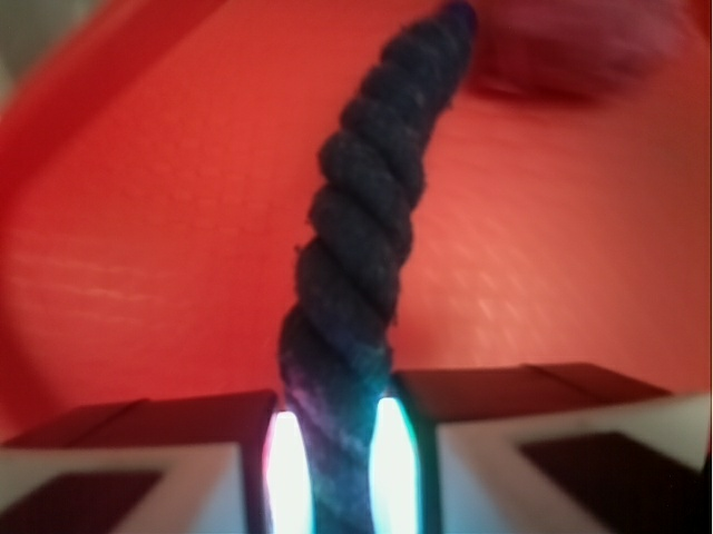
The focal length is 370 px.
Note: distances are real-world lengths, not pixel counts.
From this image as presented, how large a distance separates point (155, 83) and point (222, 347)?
87 mm

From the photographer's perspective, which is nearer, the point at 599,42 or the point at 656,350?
the point at 599,42

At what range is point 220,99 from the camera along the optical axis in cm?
11.2

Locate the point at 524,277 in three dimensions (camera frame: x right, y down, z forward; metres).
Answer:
(0.054, 0.001, 0.106)

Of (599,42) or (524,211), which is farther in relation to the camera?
(524,211)

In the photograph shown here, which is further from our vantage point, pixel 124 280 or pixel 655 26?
pixel 124 280

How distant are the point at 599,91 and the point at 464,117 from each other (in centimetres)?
3.5

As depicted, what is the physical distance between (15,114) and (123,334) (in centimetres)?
7.7

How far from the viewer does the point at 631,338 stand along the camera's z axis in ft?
0.338

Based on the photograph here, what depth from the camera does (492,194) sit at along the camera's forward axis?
10.6cm

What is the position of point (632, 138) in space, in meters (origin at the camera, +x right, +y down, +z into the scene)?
(0.087, -0.040, 0.101)

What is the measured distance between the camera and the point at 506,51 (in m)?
0.086

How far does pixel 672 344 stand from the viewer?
10.2 cm

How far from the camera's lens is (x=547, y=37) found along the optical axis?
79 millimetres

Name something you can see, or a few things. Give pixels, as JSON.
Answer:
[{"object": "rope", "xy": [368, 223]}]

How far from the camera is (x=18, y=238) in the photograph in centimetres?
12.0

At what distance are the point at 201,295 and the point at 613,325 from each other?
0.125 metres

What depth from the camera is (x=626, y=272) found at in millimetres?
103
